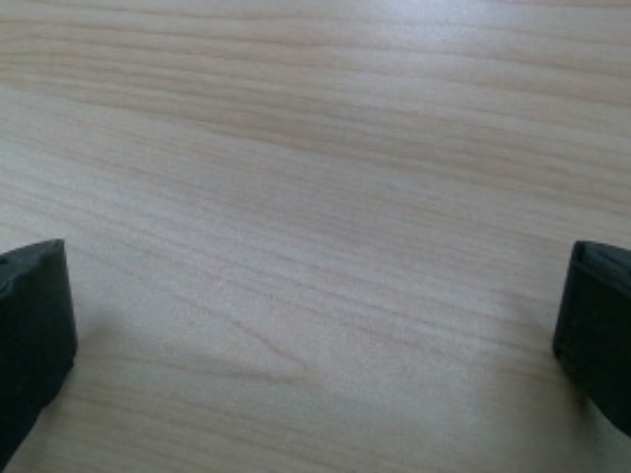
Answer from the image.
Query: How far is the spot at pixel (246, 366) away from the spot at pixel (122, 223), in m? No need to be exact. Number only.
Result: 0.04
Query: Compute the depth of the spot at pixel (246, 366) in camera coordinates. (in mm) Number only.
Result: 95
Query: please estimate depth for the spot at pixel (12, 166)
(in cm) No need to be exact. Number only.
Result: 11
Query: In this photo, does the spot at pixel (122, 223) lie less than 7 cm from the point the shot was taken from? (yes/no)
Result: no
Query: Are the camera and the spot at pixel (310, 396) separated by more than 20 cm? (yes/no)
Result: no
